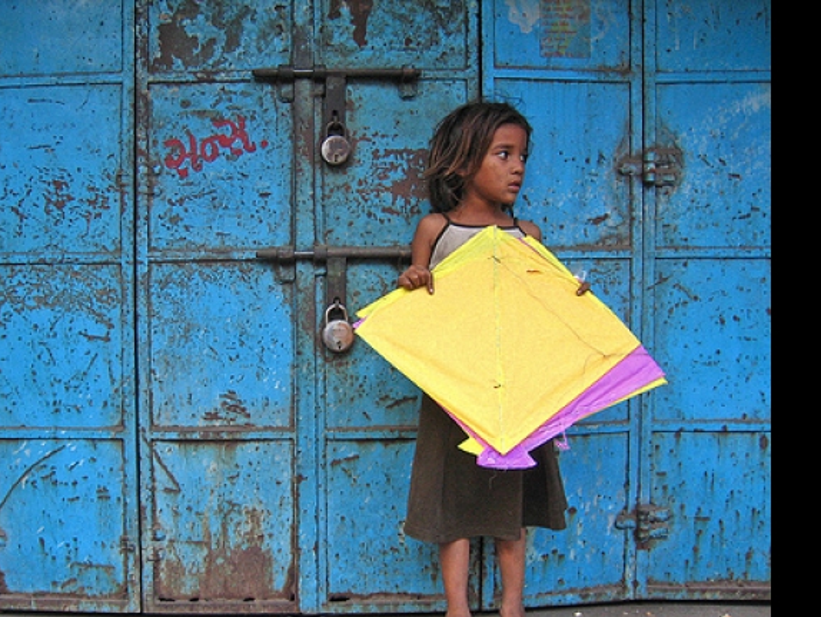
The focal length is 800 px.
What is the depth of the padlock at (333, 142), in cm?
270.5
